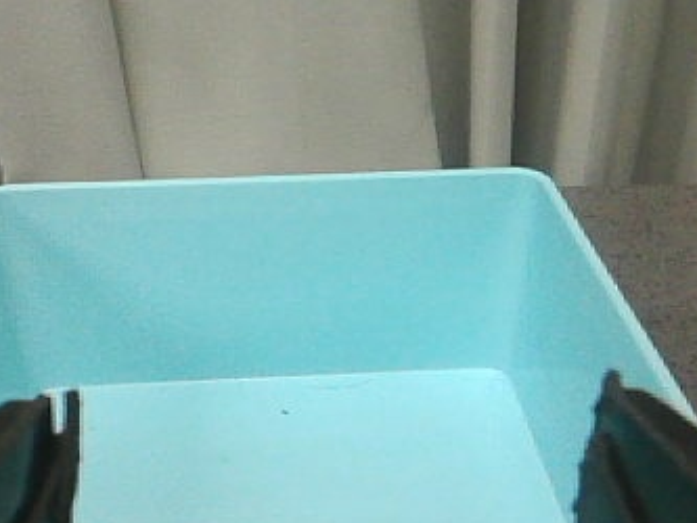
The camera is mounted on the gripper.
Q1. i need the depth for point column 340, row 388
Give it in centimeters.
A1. About 46.7 cm.

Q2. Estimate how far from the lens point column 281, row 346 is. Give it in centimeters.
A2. About 46.5 cm.

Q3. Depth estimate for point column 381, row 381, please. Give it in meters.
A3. About 0.472 m.

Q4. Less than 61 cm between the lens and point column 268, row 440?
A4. Yes.

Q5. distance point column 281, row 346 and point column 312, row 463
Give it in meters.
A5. About 0.062 m.

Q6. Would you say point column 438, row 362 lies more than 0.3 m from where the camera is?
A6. Yes.

